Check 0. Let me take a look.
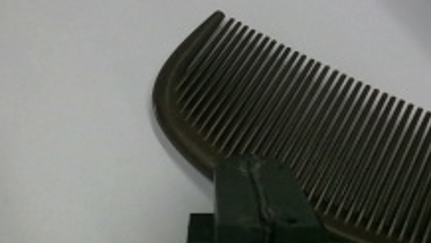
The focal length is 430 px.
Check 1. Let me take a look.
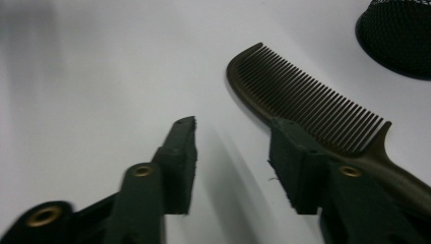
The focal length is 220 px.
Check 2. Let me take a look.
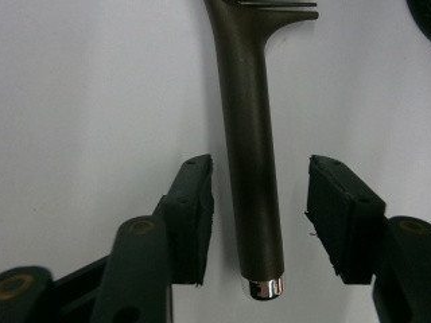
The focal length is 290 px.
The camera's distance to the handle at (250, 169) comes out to 11.2 cm.
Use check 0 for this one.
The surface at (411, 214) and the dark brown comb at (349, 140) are 2.4 cm apart.
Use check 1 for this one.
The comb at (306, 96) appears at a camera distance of 14.8 cm.
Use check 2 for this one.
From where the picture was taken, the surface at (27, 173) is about 11.5 cm away.
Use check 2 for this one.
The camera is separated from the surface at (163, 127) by 12.0 cm.
